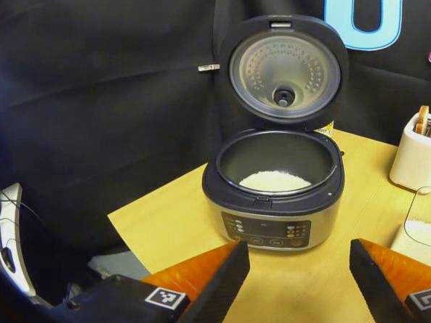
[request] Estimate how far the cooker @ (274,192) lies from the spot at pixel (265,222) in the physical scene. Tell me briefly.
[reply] It comes to 4.9 centimetres.
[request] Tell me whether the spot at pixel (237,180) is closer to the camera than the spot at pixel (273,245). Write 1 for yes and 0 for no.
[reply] 0
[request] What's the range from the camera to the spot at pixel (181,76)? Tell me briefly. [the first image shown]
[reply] Roughly 95.7 centimetres from the viewpoint.
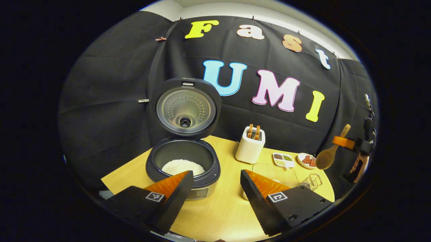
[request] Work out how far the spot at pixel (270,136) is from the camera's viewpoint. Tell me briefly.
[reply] About 76.5 centimetres from the camera.
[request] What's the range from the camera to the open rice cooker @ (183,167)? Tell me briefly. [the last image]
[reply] Roughly 37.6 centimetres.
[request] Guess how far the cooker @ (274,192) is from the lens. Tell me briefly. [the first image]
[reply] It's about 30.6 centimetres away.
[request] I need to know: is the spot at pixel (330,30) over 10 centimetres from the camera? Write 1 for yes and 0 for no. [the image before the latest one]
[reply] 1
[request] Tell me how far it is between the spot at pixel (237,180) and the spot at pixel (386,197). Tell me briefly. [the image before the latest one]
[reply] Close to 34.9 centimetres.
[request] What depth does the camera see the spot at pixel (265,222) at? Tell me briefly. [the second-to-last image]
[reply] That's 30.5 centimetres.
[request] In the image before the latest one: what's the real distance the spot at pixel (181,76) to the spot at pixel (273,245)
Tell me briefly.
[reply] 87.0 centimetres or so.
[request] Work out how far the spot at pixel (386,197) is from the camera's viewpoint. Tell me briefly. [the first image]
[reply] Maybe 42.6 centimetres.
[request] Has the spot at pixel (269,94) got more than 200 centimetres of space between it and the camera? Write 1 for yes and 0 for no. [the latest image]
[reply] 0
